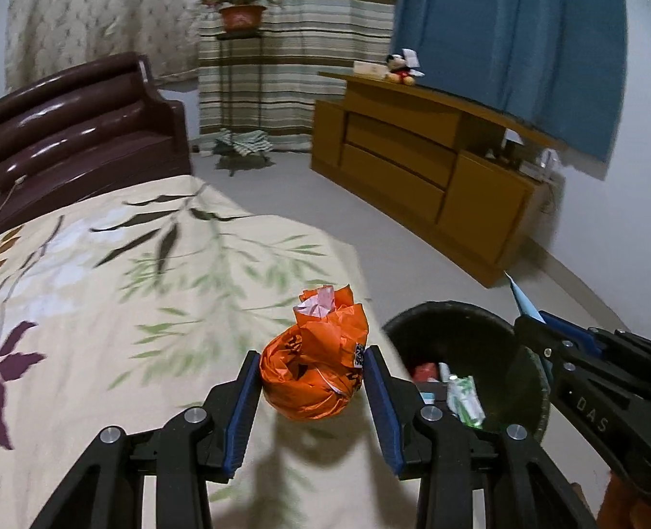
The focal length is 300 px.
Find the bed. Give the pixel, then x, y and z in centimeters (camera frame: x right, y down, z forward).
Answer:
(91, 299), at (-19.7, 2.5, 19.1)

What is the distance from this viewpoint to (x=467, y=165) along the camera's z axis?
1.040 m

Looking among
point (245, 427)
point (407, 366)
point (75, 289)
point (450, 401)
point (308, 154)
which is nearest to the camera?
point (245, 427)

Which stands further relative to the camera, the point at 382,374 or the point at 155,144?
the point at 155,144

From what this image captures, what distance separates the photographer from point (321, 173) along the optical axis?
1.879 meters

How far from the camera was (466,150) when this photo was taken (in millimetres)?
1056

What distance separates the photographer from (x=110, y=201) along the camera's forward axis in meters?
0.350

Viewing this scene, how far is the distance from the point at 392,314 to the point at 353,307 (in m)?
0.938

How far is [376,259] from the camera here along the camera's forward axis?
1.259 m

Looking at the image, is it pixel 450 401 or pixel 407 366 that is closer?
pixel 450 401

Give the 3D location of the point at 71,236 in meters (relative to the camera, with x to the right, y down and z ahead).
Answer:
(-0.327, -0.044, 0.278)

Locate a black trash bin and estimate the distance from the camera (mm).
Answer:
(462, 323), 381 mm

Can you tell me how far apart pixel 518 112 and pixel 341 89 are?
1222 mm

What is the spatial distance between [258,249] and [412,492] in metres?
0.221

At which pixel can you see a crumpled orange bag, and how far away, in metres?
(313,366), 0.104 metres

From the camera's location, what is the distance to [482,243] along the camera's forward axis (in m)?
1.122

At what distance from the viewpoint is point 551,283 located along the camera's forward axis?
127.7 centimetres

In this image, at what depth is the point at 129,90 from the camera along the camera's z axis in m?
1.488

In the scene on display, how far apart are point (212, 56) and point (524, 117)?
2056 mm

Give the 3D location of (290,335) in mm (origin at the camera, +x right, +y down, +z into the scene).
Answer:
(-13, 28, 112)
